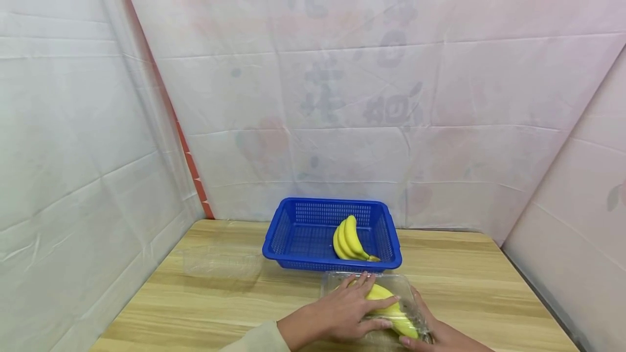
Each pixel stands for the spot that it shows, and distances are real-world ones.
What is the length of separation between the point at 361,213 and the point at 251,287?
0.412 m

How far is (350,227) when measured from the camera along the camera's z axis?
2.179 ft

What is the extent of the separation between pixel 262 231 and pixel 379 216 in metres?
0.394

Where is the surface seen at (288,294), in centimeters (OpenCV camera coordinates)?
(-4.9, 33.3, 57.2)

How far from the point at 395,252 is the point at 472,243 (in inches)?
12.23

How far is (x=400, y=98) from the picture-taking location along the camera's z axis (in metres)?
0.538

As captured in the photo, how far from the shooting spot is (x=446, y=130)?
22.59 inches

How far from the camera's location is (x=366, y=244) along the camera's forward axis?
0.722m

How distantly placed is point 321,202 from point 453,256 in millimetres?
414

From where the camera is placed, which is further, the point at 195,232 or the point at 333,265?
the point at 195,232

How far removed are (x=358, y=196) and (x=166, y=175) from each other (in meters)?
0.593

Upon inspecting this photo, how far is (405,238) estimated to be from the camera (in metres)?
0.750

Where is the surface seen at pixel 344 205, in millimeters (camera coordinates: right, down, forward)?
(121, 107, 763)

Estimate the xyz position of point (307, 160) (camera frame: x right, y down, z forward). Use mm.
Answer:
(-2, -53, 681)

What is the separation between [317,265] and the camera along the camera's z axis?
56.2 cm

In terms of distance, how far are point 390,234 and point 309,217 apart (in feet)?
0.917

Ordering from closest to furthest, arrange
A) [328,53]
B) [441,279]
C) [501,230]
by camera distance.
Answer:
[328,53] < [441,279] < [501,230]

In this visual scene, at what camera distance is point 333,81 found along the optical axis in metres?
0.532

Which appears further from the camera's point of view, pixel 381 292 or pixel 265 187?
pixel 265 187

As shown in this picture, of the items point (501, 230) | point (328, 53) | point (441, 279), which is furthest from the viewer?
point (501, 230)

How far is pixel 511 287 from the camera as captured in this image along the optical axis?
1.853 feet

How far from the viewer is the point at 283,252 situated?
66.7 centimetres
